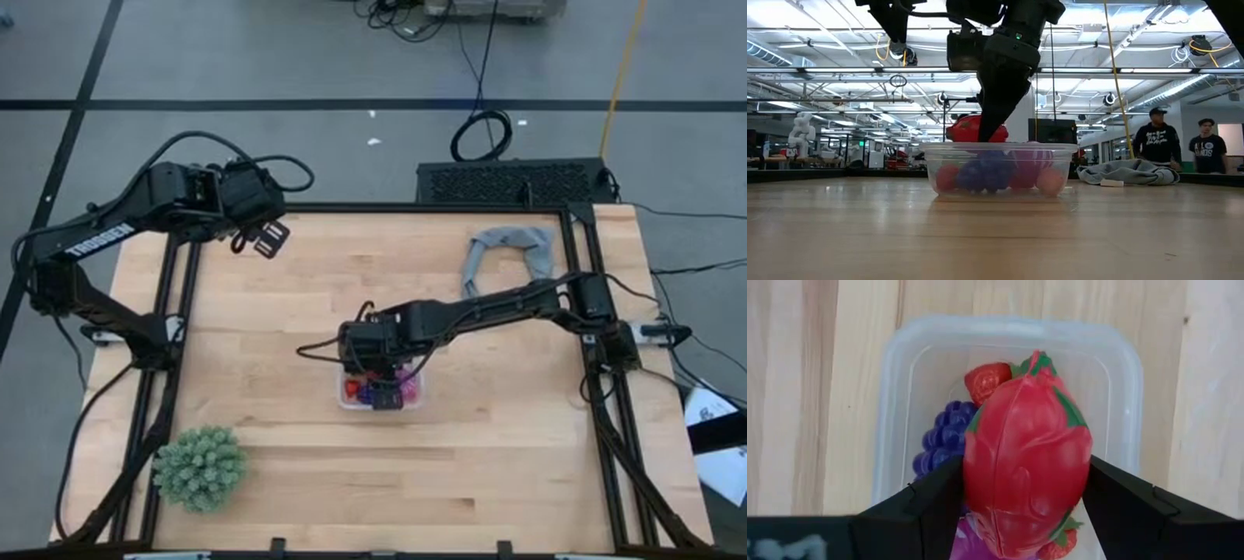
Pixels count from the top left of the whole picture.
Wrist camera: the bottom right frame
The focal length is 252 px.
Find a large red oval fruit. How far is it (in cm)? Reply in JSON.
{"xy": [1026, 486], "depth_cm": 7.8}
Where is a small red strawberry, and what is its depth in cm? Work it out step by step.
Location: (987, 381)
Opposite edges: (969, 392), (1004, 362)
Apparent size = sqrt((1004 - 969)^2 + (392 - 362)^2) = 46 px
Actual size: about 2.5 cm
Depth = focal length * actual size / apparent size = 252 * 2.5 / 46 = 13.7 cm
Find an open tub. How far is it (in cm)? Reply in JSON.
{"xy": [915, 346], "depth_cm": 17.0}
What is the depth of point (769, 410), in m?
0.17
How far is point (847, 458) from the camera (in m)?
0.17
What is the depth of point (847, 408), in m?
0.17
